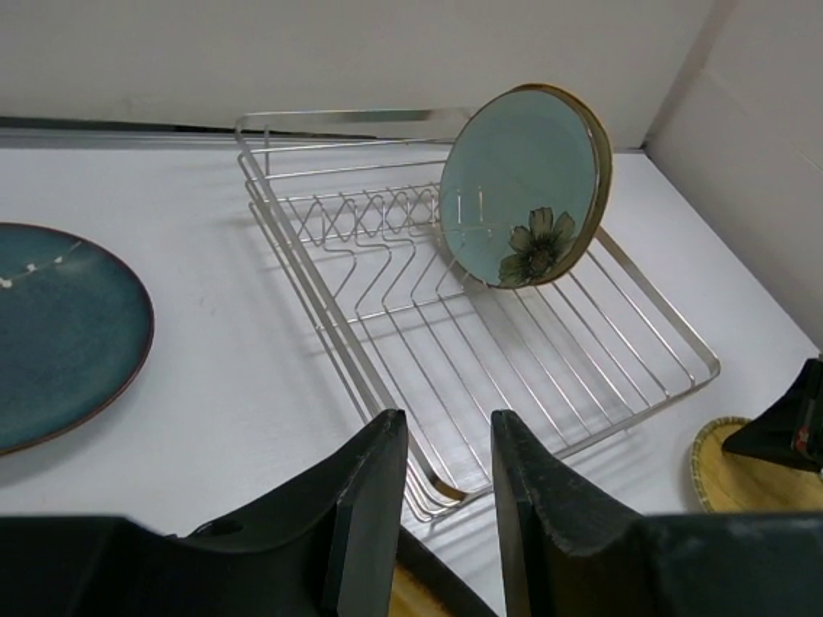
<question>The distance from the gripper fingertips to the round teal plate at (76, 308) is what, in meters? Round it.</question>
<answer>0.42 meters</answer>
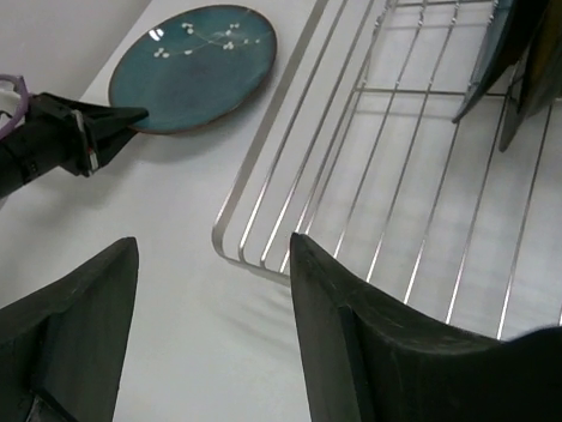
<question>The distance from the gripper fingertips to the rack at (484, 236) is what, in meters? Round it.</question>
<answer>0.28 meters</answer>
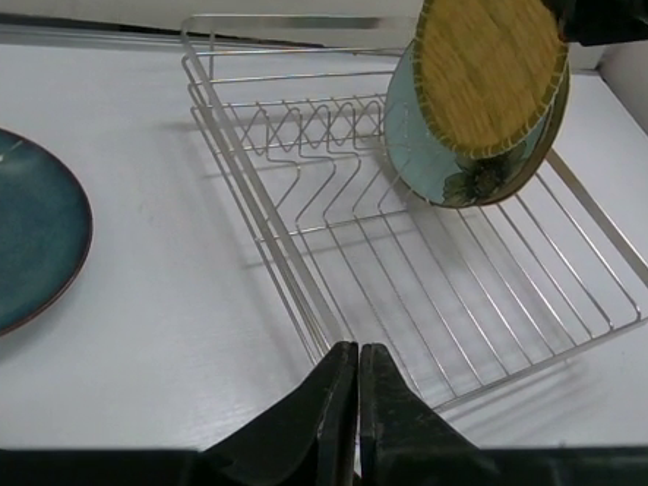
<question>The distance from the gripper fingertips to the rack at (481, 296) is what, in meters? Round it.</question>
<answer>0.44 meters</answer>
